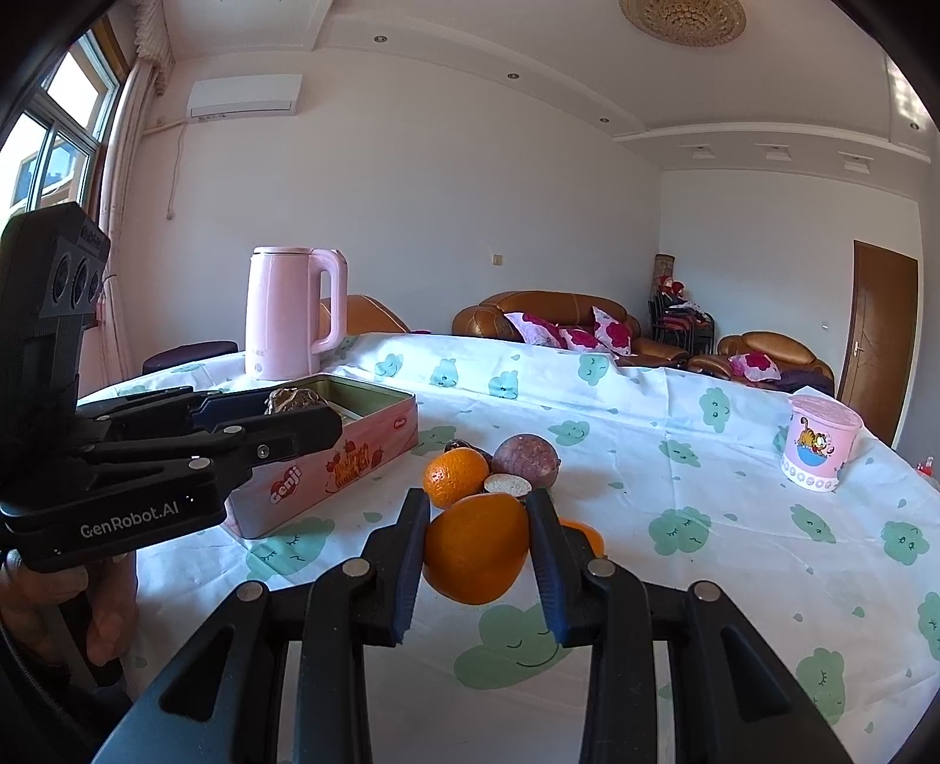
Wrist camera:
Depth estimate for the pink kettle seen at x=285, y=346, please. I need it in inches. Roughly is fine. 20in.
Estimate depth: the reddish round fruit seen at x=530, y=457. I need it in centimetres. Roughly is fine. 25cm.
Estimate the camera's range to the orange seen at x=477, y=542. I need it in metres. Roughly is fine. 0.10m.
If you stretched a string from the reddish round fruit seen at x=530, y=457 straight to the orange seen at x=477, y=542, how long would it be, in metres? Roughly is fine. 0.15m.
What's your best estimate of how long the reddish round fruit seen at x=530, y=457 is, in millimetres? 46mm.
